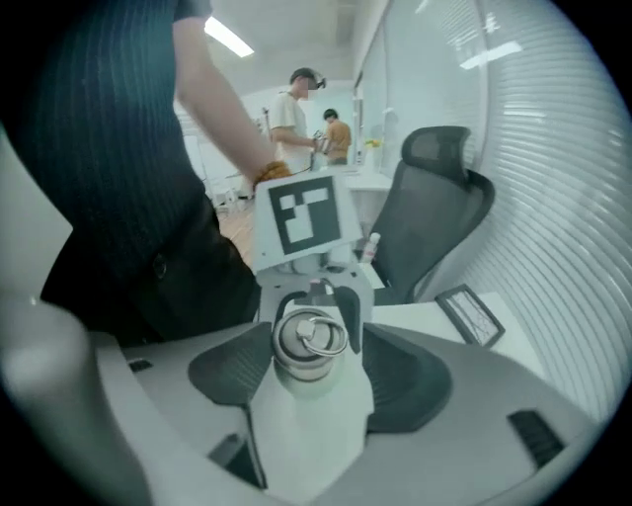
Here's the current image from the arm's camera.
Based on this photo, what's the distance between the spot at pixel (385, 293) and the spot at pixel (319, 302)? Use a full sentence. Answer: Measured in 3D, the distance from the spot at pixel (385, 293) to the spot at pixel (319, 302) is 19.9 centimeters.
For this image, is the spot at pixel (396, 147) less than 50 centimeters away from the camera? Answer: no
Find the depth of the spot at pixel (319, 302). Use a full sentence. Answer: The image puts the spot at pixel (319, 302) at a depth of 34.6 centimeters.
What is the distance between the camera and the spot at pixel (401, 311)? Use a full sentence. Answer: The spot at pixel (401, 311) has a depth from the camera of 25.2 centimeters.
Camera-to-spot at pixel (412, 275) range? Use a full sentence. Answer: The spot at pixel (412, 275) sits 49.1 centimeters from the camera.
